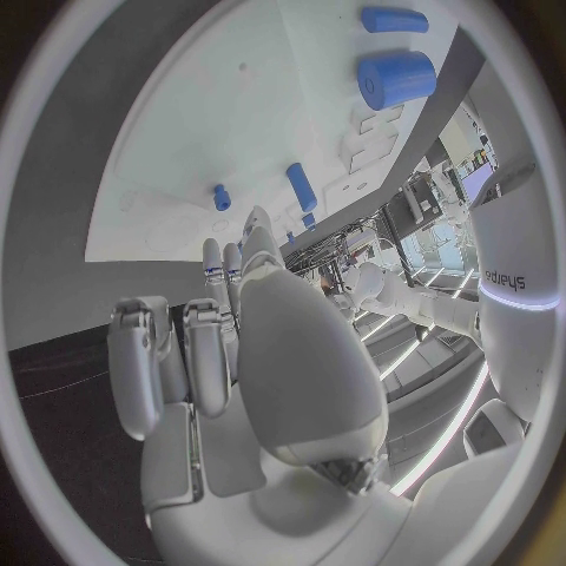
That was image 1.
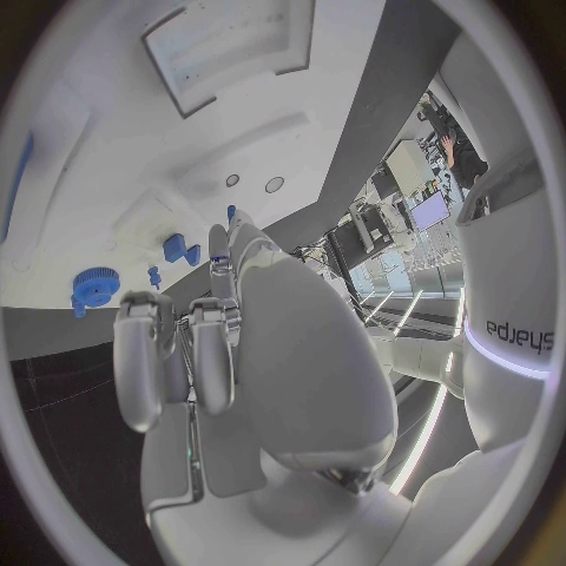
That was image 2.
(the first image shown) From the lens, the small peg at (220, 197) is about 5 in away.
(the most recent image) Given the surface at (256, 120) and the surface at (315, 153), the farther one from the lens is the surface at (315, 153).
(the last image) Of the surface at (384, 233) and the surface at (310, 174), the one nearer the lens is the surface at (310, 174).
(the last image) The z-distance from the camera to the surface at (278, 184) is 7 in.
